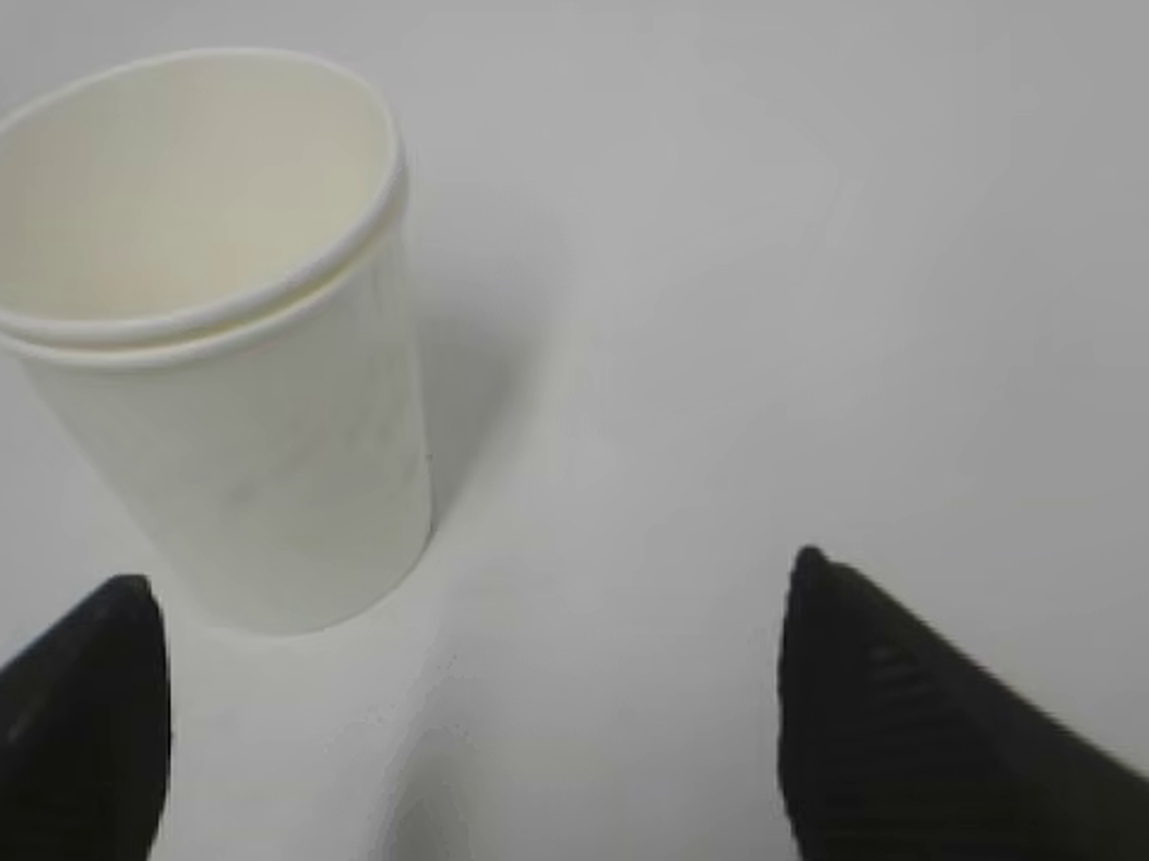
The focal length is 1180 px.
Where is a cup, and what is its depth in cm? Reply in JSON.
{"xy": [176, 232], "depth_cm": 22.6}
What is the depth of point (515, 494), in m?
0.245
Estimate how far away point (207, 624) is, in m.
0.232
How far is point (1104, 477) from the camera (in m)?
0.229
